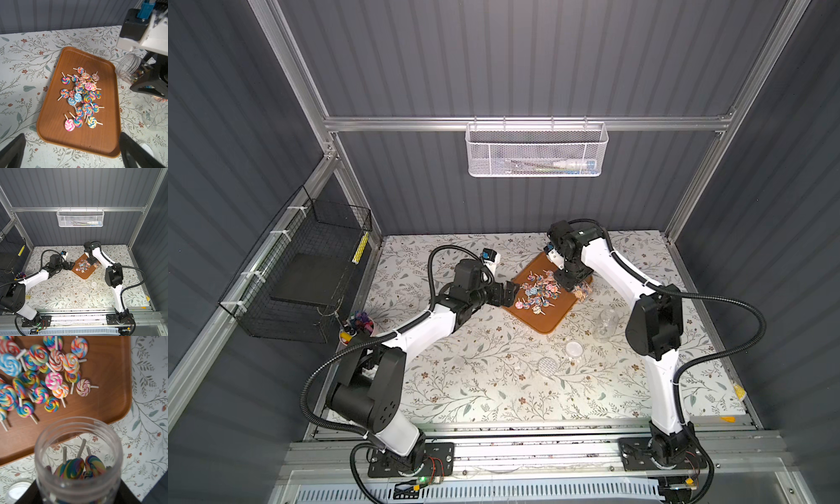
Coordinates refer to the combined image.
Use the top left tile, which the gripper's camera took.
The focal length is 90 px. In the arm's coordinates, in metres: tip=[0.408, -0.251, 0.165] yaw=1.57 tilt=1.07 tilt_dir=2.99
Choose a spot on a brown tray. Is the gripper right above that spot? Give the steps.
Brown tray: pixel (53, 135)
Where the gripper would land: (55, 144)
Offset right in the image ≈ -0.004 m
Offset up in the image ≈ 0.016 m
Image right, in the arm's axes = (cos(yaw), sin(yaw)) = (cos(1.57), sin(1.57)) = (0.001, 1.000)
Image up, in the arm's axes = (-sin(yaw), cos(yaw)) = (-1.000, 0.001)
Move = offset right × image right + offset up × image up = -0.004 × (0.001, 1.000) + 0.016 × (-1.000, 0.001) = (-0.016, -0.004) m
Goal = tip + move = (0.408, -0.251) + (-0.016, -0.004) = (0.392, -0.255) m
Distance to move = √((-0.016)² + (-0.004)²) = 0.016 m
Lined up (within 0.02 m)? 0.016 < 0.02, so yes
